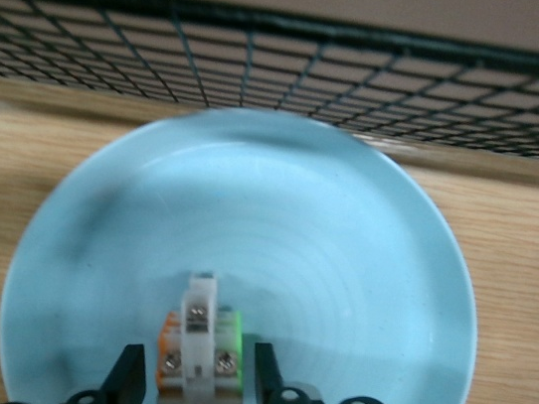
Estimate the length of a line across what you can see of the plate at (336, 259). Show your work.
Physical size: about 18.0 cm
Edges: (5, 284), (467, 275)
Size in pixels = sqrt((467 - 5)^2 + (284 - 275)^2) = 462 px
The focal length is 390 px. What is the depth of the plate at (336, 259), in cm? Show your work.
Distance from the camera = focal length * physical size / size in pixels = 390 * 18.0 / 462 = 15.2 cm
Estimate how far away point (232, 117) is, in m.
0.143
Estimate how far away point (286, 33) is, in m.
0.073
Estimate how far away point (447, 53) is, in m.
0.072
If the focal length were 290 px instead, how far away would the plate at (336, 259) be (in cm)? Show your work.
Distance from the camera = focal length * physical size / size in pixels = 290 * 18.0 / 462 = 11.3 cm
